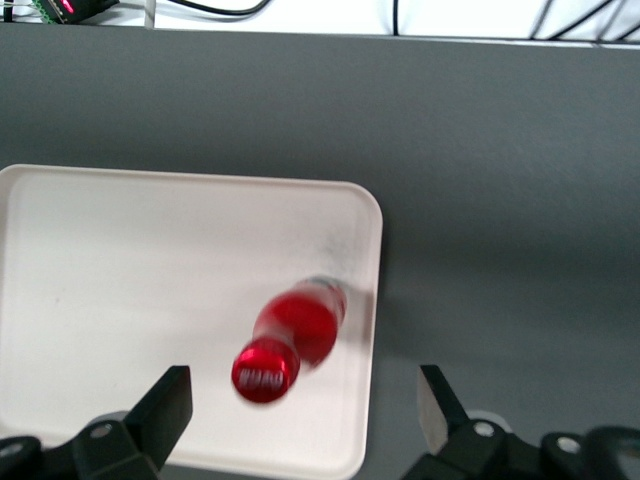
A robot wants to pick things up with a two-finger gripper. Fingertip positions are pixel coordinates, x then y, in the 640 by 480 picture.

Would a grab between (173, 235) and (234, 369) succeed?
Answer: No

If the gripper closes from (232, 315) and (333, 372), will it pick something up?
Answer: Yes

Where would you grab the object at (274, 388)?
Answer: [[244, 314], [325, 371]]

